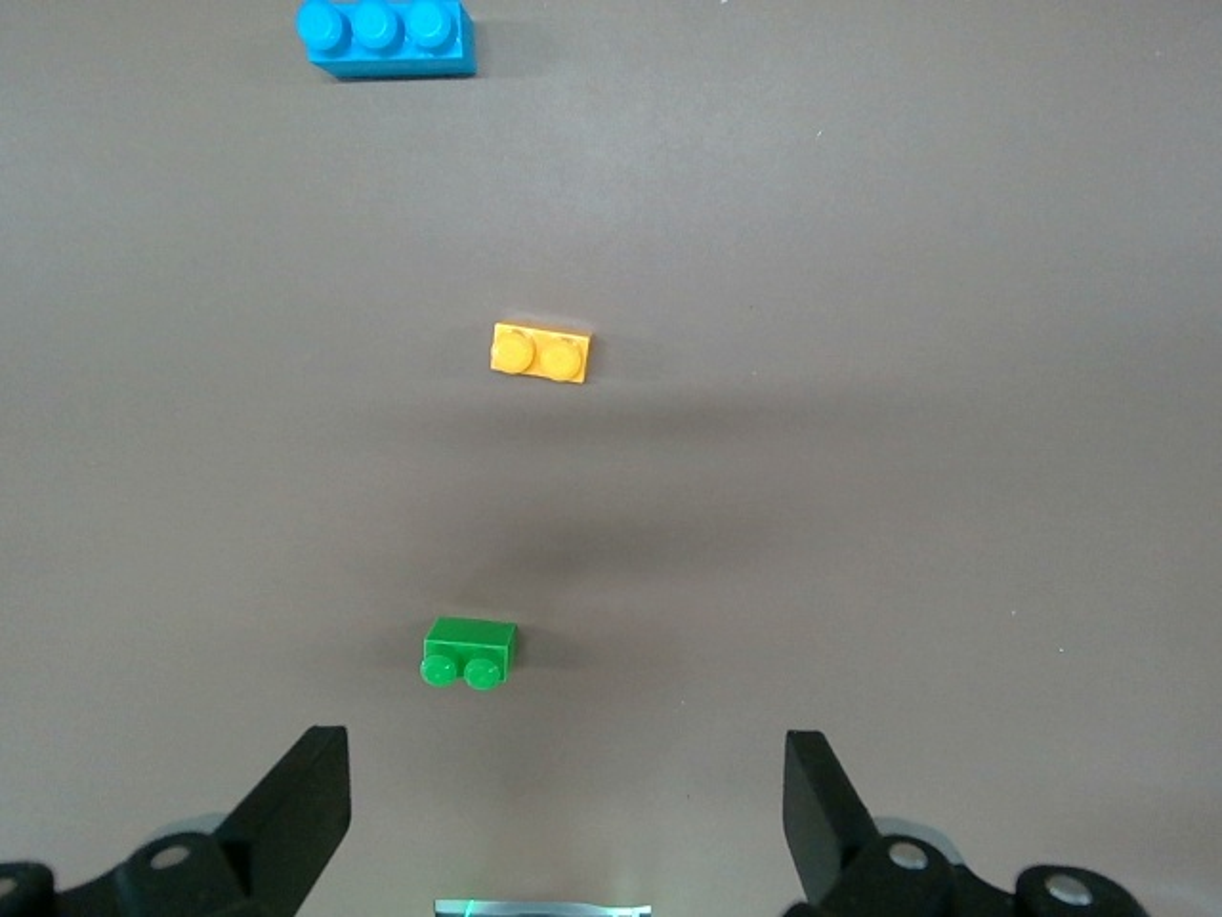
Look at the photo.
(1) What length does the yellow block located at (554, 354) have (centimetres)?
Solution: 6.2 centimeters
(2) Can I get the width of the yellow block located at (554, 354) (centimetres)?
Solution: 3.1 centimeters
